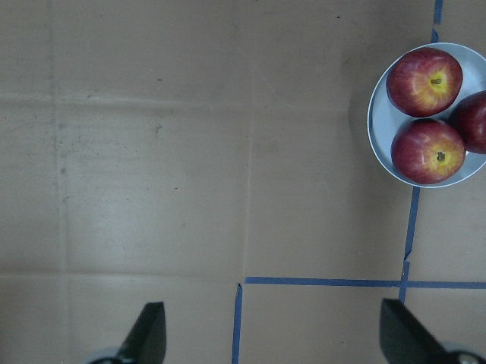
Where do I need to move, side to side and up and down, to be pointing at the apple at pixel <424, 81> in cm? Digits only. Positive means right and down.
[+18.6, -14.8]
The gripper tips — how far from the plate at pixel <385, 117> in cm? Digits only.
37.1
What's the depth to the apple at pixel <424, 81> in cm? Digits only.
38.9
